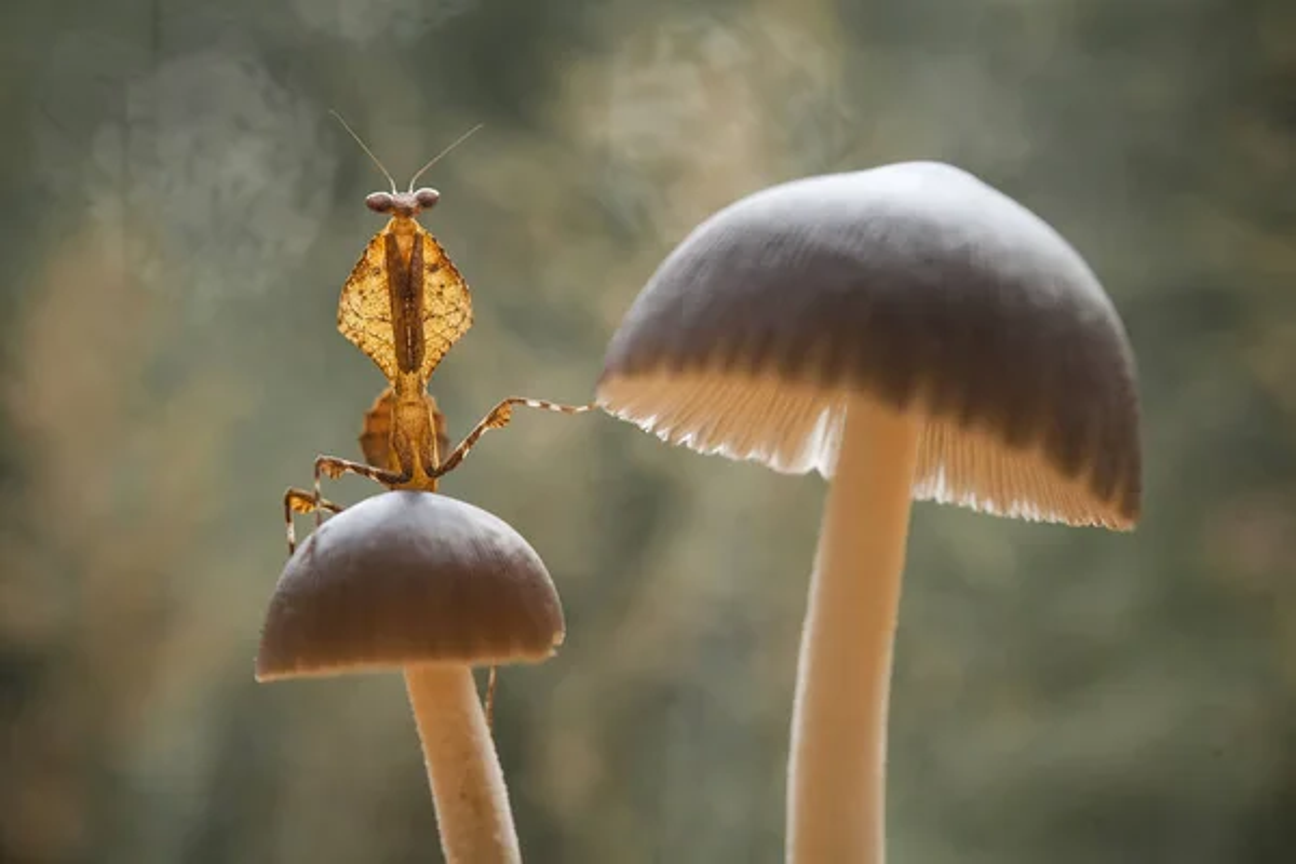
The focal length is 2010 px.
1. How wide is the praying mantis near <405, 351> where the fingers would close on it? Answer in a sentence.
I'd put it at 0.022 m.
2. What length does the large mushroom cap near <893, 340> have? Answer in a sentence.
It's about 0.034 m long.
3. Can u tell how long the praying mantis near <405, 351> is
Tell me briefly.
Around 0.048 m long.
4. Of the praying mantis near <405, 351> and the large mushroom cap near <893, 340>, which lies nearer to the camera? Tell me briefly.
Should be the large mushroom cap.
